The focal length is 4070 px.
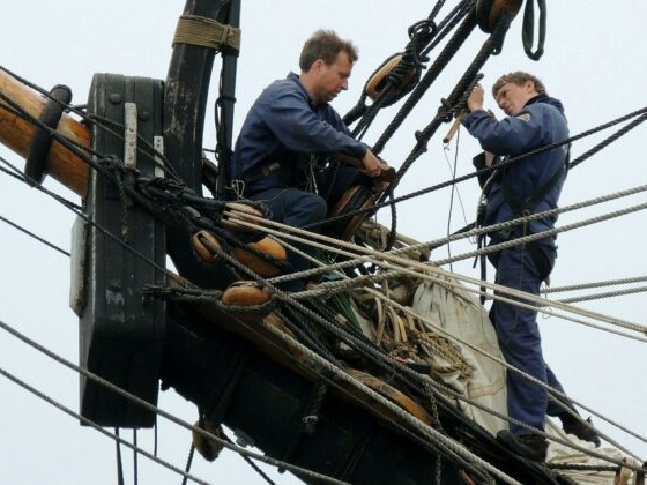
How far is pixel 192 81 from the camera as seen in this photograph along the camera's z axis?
18389mm

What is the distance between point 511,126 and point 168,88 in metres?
1.75

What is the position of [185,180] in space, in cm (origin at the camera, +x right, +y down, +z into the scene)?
(-62, -28, 1825)

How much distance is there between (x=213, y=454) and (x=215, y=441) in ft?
5.20

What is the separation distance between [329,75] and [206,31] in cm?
78

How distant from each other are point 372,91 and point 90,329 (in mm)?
3497

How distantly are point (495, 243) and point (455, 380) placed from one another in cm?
99

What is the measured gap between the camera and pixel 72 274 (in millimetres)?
17716

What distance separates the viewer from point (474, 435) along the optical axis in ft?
60.1

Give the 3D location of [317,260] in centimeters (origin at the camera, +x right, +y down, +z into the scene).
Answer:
(-3, 8, 1766)

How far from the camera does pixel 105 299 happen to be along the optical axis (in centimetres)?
1719

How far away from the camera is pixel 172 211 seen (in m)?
17.6

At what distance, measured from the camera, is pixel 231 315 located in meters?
17.4

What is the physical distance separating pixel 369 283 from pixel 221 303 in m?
0.85

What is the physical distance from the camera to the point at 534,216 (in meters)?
17.2

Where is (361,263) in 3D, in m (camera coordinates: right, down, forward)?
(0.17, 0.10, 18.22)

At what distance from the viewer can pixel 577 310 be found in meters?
16.5

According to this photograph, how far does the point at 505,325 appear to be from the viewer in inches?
757
